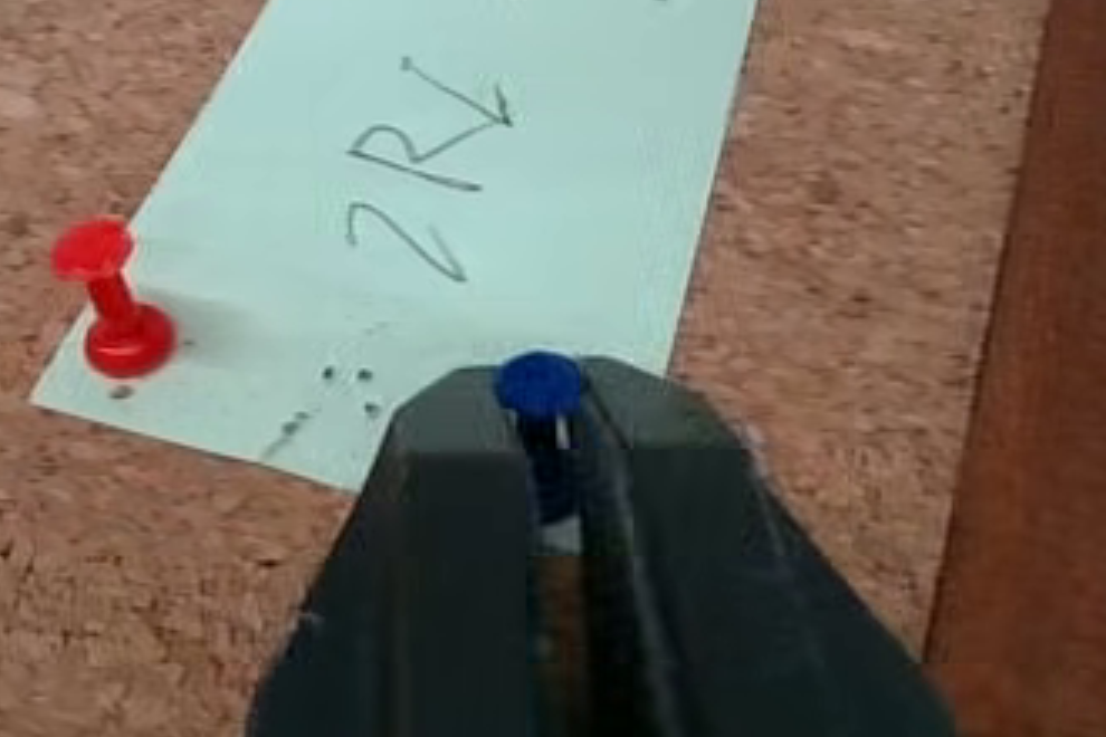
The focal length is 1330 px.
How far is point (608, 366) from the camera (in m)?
0.098
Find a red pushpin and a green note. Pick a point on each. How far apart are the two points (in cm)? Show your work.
Red pushpin: at (115, 309), depth ≈ 10.8 cm
Green note: at (440, 189), depth ≈ 12.5 cm
Gap in the image plane ≈ 2.9 cm
Depth gap = 12.5 - 10.8 = 1.7 cm
Total distance = √(gap in the image plane² + depth gap²) = √(2.9² + 1.7²) = 3.4 cm
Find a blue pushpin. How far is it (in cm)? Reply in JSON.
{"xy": [537, 393], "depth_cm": 9.5}
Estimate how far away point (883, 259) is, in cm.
11.9
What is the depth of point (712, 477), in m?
0.080
